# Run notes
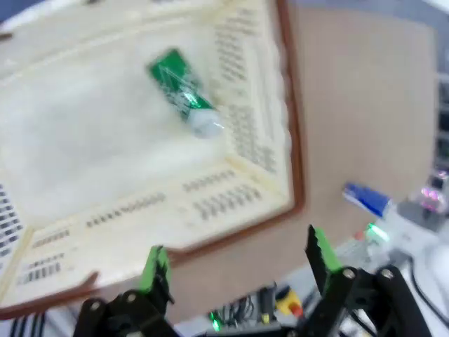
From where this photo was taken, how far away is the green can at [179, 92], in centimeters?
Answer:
32.2
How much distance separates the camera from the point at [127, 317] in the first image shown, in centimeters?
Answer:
8.8
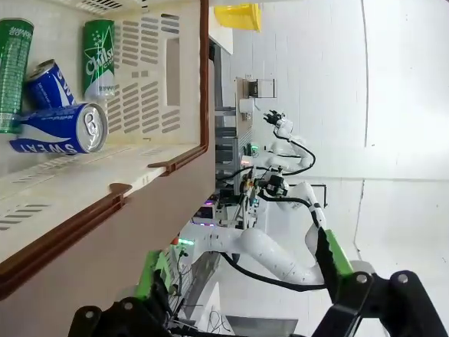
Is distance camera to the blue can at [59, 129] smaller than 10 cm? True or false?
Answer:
False
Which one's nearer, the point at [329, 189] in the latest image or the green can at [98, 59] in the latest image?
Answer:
green can at [98, 59] in the latest image
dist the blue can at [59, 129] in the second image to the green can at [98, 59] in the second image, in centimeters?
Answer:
18.2
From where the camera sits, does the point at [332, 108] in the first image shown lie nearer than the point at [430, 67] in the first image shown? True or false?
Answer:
True
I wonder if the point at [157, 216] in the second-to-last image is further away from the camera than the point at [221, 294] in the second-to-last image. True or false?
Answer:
False
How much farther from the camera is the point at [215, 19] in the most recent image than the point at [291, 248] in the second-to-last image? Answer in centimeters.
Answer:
62.6
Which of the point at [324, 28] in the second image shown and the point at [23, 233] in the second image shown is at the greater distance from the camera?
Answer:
point at [324, 28] in the second image shown
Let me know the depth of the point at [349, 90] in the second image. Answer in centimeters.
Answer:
410.7
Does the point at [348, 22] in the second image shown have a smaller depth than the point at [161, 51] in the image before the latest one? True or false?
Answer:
False
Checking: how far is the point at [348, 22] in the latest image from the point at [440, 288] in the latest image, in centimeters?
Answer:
448.3
